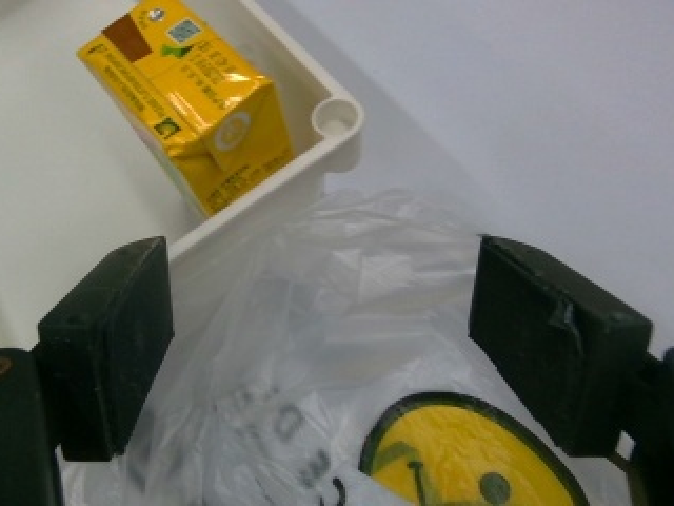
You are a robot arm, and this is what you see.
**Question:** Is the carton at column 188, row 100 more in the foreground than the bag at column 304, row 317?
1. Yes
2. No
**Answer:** 1

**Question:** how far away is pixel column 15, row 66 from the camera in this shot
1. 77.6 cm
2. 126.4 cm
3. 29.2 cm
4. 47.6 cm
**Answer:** 3

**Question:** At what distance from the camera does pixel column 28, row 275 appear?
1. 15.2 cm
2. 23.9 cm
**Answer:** 2

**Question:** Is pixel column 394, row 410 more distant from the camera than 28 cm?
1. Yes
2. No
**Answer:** 2

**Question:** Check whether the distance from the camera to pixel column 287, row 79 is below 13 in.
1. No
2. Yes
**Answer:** 2

